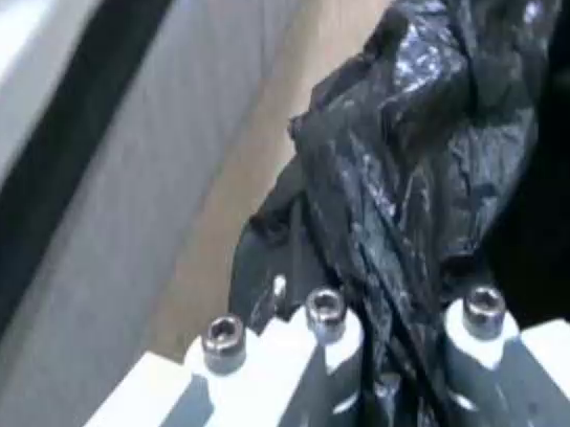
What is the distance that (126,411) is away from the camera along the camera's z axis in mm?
77

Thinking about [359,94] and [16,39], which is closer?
[359,94]

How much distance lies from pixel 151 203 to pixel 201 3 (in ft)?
0.46

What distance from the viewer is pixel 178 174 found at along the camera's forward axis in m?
0.49

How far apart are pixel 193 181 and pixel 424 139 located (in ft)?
1.41

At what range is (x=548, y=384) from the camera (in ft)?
0.24

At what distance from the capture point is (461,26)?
0.369 feet

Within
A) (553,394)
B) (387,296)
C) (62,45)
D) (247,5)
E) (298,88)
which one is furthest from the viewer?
(298,88)

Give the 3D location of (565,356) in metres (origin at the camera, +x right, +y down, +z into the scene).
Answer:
(0.043, 0.016, 0.074)

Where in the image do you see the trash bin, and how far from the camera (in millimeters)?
(452, 85), 109 millimeters

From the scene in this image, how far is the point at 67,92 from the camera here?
0.30 meters

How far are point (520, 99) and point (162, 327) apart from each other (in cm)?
46.2

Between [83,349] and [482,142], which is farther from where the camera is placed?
[83,349]

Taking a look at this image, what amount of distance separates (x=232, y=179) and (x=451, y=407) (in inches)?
20.40

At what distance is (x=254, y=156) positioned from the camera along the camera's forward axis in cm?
61.8

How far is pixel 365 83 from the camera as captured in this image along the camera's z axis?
4.56 inches

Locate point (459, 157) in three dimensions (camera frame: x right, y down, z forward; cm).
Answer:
(3.9, -0.9, 11.1)

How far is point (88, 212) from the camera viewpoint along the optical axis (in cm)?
37.3
